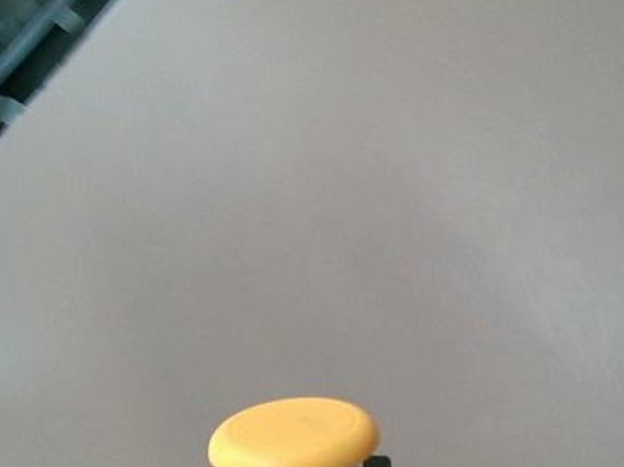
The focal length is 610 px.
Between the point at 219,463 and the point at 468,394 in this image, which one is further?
the point at 468,394

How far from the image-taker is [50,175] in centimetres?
65.1

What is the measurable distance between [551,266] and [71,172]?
490mm

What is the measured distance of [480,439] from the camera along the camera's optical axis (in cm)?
31.4

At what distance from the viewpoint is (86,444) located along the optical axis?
476mm

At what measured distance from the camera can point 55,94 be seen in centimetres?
70.8

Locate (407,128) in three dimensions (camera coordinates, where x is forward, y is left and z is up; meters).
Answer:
(0.420, -0.066, 0.071)

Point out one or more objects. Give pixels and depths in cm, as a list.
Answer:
- button (293, 439): 12.5 cm

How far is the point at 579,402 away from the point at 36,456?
1.426ft

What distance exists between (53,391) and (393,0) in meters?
0.426

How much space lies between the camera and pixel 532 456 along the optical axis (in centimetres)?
29.7

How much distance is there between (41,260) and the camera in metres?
0.604

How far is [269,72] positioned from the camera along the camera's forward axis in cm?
52.1

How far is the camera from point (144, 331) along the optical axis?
48.8 cm

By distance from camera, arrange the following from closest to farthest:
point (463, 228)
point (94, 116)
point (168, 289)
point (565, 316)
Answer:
1. point (565, 316)
2. point (463, 228)
3. point (168, 289)
4. point (94, 116)

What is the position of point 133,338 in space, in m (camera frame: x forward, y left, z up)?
(0.492, 0.144, -0.085)

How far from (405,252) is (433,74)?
0.131 m

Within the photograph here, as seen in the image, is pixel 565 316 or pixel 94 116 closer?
pixel 565 316
